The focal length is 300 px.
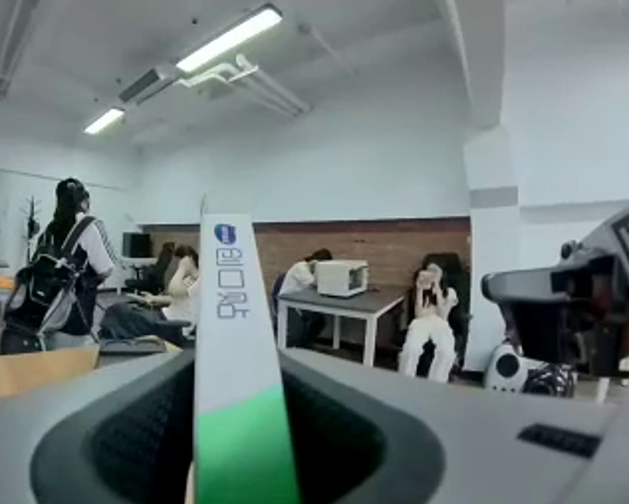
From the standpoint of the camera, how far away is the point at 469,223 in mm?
2855

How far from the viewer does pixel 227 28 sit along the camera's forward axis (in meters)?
1.972

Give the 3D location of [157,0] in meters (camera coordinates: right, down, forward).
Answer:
(-1.346, -2.406, 1.977)

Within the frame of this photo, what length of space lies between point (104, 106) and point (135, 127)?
719mm

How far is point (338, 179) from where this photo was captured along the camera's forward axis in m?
3.378

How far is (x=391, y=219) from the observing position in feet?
10.262

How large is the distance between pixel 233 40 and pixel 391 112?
178.9 cm

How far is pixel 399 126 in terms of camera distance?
301.6 cm

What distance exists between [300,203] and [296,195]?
0.370 feet

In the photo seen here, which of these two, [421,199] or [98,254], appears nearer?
[98,254]

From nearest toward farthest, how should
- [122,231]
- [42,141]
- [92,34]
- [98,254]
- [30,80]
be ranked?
[98,254]
[92,34]
[30,80]
[42,141]
[122,231]

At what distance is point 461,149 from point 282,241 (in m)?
2.261

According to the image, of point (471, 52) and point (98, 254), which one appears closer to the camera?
point (98, 254)

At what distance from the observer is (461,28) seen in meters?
1.286

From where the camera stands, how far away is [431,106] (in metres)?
2.856

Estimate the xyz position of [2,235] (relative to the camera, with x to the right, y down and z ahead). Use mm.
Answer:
(-4985, -99, 3196)

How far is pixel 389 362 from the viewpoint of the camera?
10.262ft

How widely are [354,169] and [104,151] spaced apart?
15.551ft

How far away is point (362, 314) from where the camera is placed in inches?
82.31

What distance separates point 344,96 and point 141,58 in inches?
101.44

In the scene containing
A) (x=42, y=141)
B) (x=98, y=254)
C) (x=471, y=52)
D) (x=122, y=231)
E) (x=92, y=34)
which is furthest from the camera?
(x=122, y=231)

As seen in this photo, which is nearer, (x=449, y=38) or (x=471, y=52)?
(x=471, y=52)

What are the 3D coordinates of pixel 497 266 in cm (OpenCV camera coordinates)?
(159.0, 15.6, 260.6)
